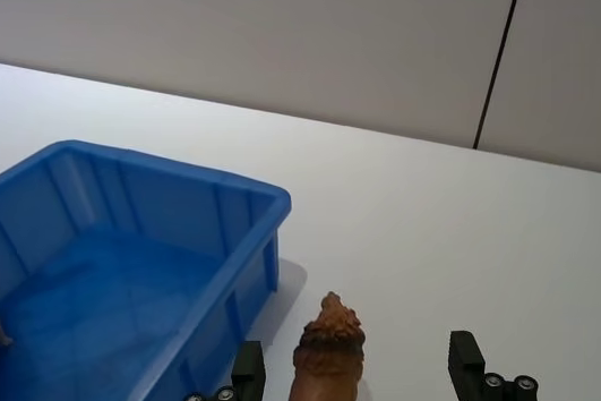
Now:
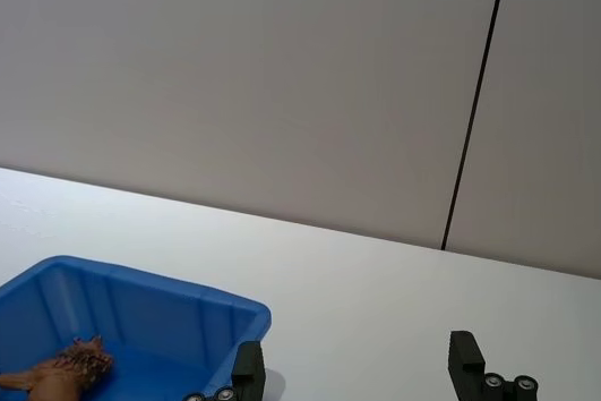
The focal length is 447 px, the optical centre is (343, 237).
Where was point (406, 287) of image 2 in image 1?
[435, 185]
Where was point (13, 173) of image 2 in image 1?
[20, 70]
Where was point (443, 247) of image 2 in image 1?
[475, 145]
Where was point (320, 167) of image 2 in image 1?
[344, 56]
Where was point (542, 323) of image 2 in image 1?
[581, 224]
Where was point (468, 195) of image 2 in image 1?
[506, 86]
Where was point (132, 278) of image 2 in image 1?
[143, 161]
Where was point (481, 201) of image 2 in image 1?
[521, 93]
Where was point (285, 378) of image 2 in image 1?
[306, 270]
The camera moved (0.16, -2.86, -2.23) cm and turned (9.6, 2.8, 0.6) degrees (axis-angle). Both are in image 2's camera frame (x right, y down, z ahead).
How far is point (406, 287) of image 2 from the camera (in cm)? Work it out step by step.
Match in image 1: (435, 185)
Lens distortion: small
Without the rotation = (435, 185) rotated by (-9.6, -2.8, -0.6) degrees = (412, 259)
Disparity in y = 259 - 287 = -28 px
Pixels from centre = 259 - 237 = 22 px
Depth = (focal length · move down - pixels from centre · move ahead) / disparity = (447 · (-2.86) - 22 · (-2.23)) / (-28) = (-1278.42 - (-49.06)) / (-28) = -1229.36 / (-28) = 43.9 cm
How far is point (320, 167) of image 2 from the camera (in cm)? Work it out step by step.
Match in image 1: (344, 56)
Lens distortion: small
Without the rotation = (344, 56) rotated by (-9.6, -2.8, -0.6) degrees = (321, 138)
Disparity in y = 138 - 167 = -29 px
Pixels from centre = 138 - 237 = -99 px
Depth = (focal length · move down - pixels from centre · move ahead) / disparity = (447 · (-2.86) - (-99) · (-2.23)) / (-29) = (-1278.42 - 220.77) / (-29) = -1499.19 / (-29) = 51.7 cm
